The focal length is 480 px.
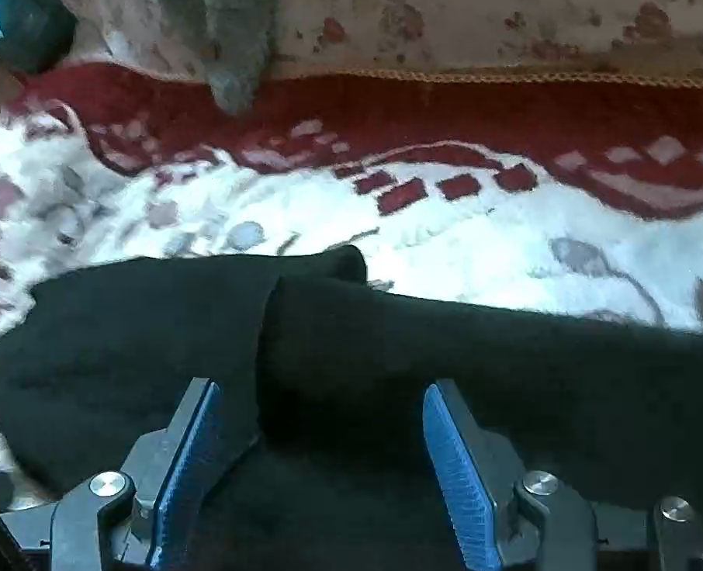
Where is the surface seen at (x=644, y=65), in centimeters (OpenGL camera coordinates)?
(19.6, 14.0, -24.5)

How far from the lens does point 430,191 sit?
0.262m

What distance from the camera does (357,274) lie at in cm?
22.5

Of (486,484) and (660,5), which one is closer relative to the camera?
(486,484)

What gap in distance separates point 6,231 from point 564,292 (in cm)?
53.7

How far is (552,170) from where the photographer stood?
9.32 inches

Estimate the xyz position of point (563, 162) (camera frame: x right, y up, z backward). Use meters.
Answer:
(0.119, 0.066, -0.239)

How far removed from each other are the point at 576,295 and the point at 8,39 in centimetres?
109.5

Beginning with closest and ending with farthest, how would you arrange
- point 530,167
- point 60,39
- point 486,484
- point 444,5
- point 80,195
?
point 486,484, point 530,167, point 444,5, point 80,195, point 60,39

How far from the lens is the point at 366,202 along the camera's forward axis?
0.276 meters

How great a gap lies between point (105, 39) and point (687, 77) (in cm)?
72.6

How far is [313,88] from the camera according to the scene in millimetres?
403

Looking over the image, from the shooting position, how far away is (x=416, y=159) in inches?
11.41

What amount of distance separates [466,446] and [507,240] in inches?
5.61

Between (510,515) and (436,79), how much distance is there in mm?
340

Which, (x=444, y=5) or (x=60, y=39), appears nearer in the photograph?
(x=444, y=5)

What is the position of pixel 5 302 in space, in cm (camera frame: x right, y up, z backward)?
(-37.3, -2.3, -41.7)

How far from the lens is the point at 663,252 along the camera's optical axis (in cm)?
17.4

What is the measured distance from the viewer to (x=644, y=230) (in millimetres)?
186

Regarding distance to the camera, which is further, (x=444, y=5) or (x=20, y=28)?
(x=20, y=28)

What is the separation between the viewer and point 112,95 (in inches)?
19.95

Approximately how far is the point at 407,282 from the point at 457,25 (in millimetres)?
218

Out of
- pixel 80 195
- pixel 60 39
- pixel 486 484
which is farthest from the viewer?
pixel 60 39
